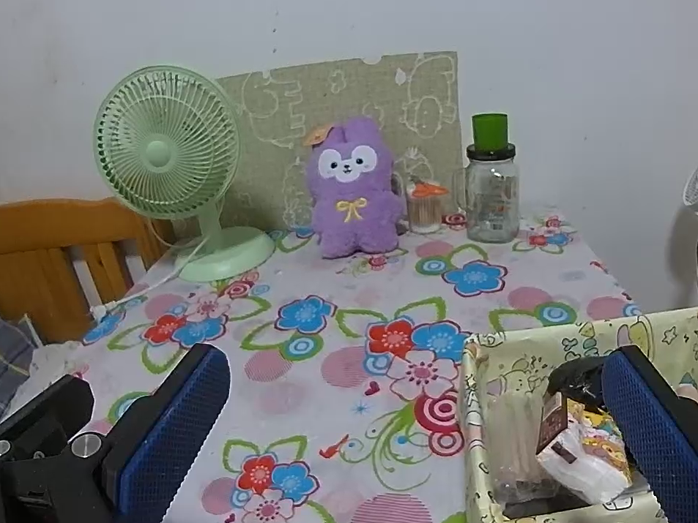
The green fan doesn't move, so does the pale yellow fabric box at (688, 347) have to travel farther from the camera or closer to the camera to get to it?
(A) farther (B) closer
A

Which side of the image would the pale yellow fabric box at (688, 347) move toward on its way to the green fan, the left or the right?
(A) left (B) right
A

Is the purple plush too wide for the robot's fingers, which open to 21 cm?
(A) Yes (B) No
B

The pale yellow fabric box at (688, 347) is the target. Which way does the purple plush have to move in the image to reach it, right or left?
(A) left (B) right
B

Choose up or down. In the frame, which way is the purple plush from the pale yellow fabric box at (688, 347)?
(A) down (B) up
B

